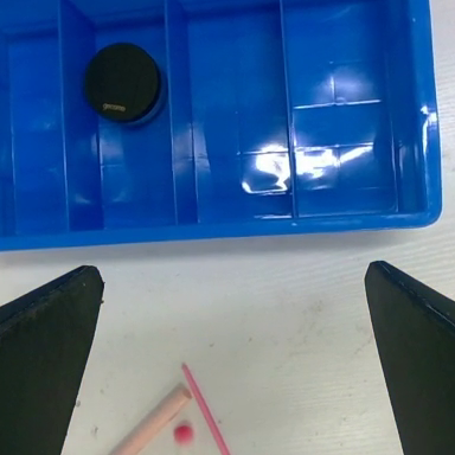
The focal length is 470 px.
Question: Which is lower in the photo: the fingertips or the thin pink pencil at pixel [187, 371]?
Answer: the thin pink pencil at pixel [187, 371]

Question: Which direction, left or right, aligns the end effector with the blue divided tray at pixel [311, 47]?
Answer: right

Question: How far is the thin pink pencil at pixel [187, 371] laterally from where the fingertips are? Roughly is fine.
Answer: left 4 cm

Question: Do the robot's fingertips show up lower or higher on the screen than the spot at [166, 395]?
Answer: higher

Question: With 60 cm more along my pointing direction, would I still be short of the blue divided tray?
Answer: no

